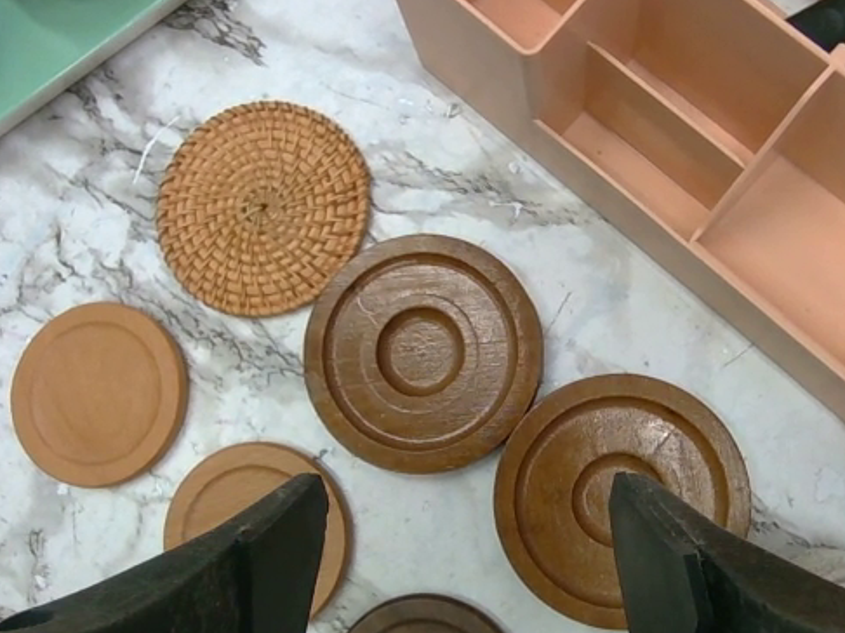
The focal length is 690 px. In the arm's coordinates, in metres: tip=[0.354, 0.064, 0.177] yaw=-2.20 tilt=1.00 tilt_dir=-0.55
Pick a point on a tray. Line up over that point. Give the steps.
Tray: at (30, 37)
Going straight down, the gripper lands at: (515, 484)
Error right in the image ~ -0.251 m
Error up in the image ~ 0.231 m
Image right, in the arm's axes = (cos(yaw), sin(yaw)) = (cos(-2.20), sin(-2.20)) = (-0.589, -0.808)
Image up, in the arm's axes = (-sin(yaw), cos(yaw)) = (0.808, -0.589)
Move = error right * image right + error up * image up = -0.251 * (-0.589, -0.808) + 0.231 * (0.808, -0.589) = (0.334, 0.067) m
Goal = tip + move = (0.354, 0.064) + (0.334, 0.067) = (0.688, 0.131) m
Length of the move = sqrt(0.334**2 + 0.067**2) = 0.341 m
Already lined up (within 0.02 m)? 0.341 >= 0.02, so no
